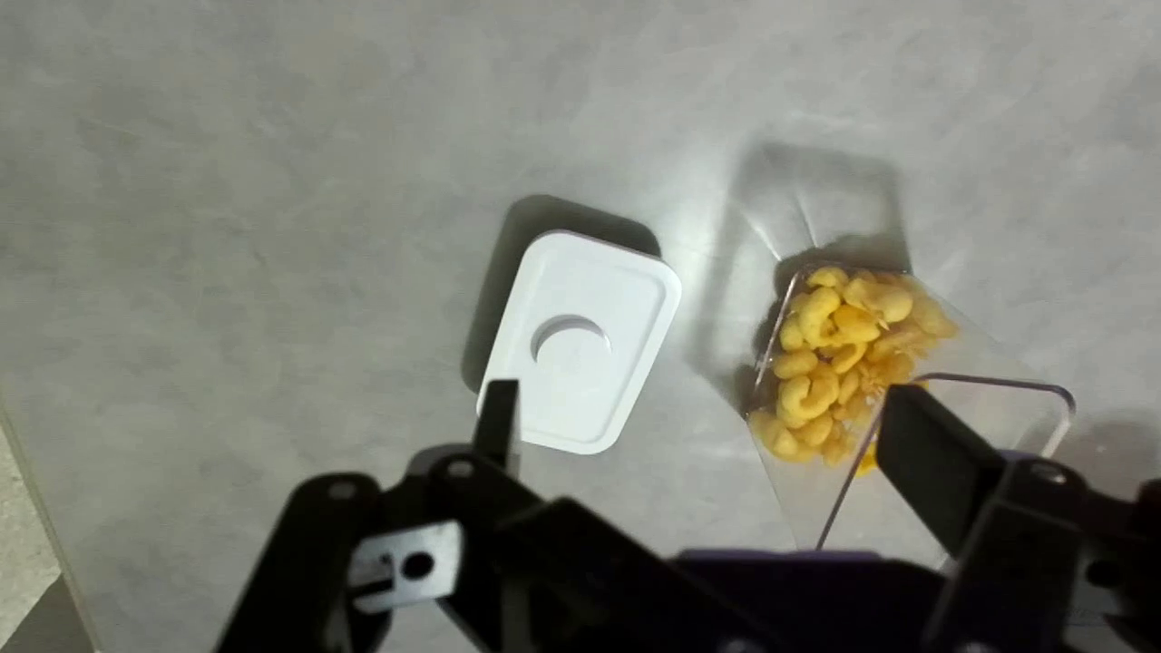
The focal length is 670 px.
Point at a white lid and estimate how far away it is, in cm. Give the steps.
Location: (594, 297)
Edge pixels: (502, 320), (648, 369)
Apparent size = √((648 − 502)² + (369 − 320)²) = 154 px
Physical size ≈ 10.5 cm
Depth = focal length × physical size / apparent size = 670 × 10.5 / 154 = 45.7 cm
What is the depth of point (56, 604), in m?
0.881
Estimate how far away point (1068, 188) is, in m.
0.436
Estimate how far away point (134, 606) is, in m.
0.595
